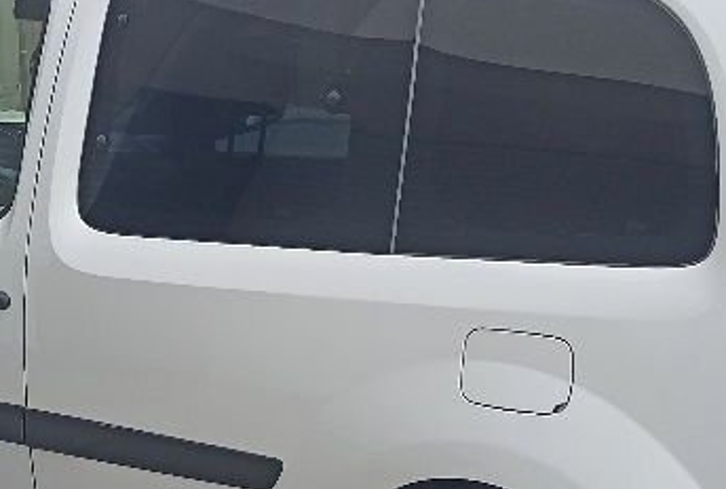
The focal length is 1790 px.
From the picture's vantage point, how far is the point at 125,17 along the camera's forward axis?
443 cm

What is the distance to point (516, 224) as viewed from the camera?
12.4 feet

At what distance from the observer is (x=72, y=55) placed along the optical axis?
4.49m

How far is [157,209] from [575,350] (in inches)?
46.7

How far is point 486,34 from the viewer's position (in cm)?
385

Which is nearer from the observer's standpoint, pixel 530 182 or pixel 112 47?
pixel 530 182

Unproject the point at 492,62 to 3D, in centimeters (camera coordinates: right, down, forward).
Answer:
(27, -39, 384)

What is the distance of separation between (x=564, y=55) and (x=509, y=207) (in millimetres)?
332

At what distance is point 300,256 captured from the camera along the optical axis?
4046 millimetres

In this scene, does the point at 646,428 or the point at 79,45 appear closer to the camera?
the point at 646,428

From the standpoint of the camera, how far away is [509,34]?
3.82 meters

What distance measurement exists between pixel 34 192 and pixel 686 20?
1760 mm

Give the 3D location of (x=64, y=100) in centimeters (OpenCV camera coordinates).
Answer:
(-75, -36, 449)

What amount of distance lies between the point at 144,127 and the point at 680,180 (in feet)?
4.63

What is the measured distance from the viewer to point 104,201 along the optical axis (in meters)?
4.40

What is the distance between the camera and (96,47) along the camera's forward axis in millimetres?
4457

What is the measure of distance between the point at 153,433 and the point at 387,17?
1.15 metres

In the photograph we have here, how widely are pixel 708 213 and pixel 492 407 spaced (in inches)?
23.7

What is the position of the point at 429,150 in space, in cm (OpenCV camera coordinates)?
(14, -20, 390)

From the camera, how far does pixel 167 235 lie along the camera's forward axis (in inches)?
169
